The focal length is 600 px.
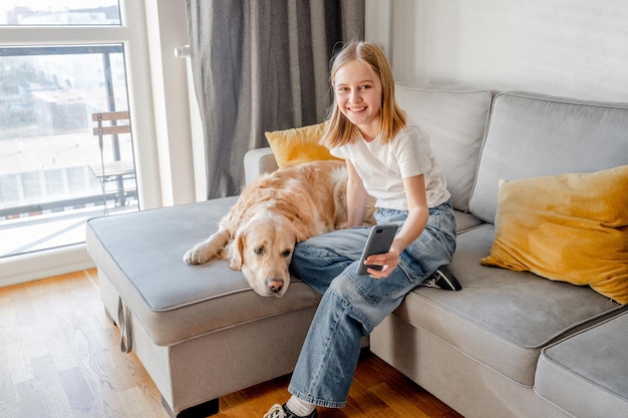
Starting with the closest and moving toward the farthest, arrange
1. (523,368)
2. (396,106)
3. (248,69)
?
(523,368)
(396,106)
(248,69)

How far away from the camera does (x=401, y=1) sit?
3.17 metres

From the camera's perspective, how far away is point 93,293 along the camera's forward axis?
9.52 ft

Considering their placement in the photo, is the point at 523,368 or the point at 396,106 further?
the point at 396,106

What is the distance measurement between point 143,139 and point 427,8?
1.65 meters

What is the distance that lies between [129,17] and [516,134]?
6.65 ft

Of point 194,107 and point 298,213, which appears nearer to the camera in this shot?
point 298,213

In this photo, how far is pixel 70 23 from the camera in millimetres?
2992

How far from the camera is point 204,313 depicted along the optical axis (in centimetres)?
181

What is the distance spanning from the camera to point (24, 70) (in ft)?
9.68

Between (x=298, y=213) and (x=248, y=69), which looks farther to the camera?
(x=248, y=69)

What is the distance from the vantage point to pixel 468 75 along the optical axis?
2865mm

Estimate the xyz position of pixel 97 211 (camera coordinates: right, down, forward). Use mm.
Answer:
(-1202, 11, 3344)

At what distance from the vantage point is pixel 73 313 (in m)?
2.69

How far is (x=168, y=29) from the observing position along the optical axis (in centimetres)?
301

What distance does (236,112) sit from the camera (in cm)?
311

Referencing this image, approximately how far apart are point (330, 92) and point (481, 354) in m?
2.05

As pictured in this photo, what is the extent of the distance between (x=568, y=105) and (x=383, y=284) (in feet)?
3.18

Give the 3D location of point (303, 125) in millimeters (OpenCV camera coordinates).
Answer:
(-58, -457, 3301)

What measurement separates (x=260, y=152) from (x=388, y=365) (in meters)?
1.17

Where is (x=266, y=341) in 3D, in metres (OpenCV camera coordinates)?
(-0.16, 0.44, 2.01)

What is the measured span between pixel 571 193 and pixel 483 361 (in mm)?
622

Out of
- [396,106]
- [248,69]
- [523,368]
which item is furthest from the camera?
[248,69]
